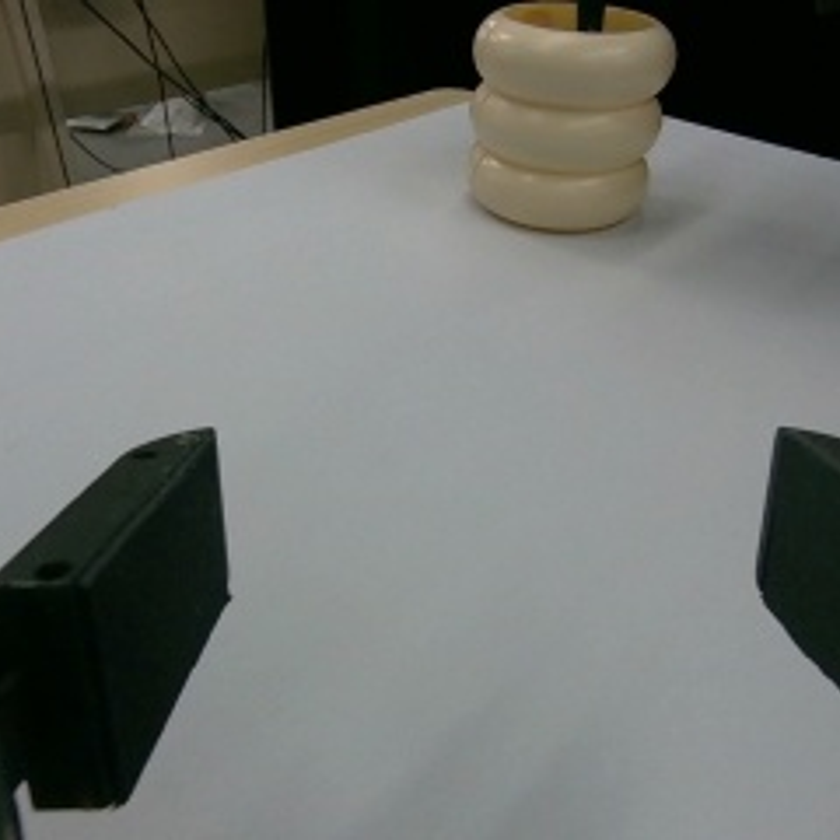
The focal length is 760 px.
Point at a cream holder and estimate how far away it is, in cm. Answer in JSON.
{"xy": [565, 110], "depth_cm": 37.5}
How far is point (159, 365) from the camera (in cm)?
30.2
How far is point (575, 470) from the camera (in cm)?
26.7
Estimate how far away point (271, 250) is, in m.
0.39
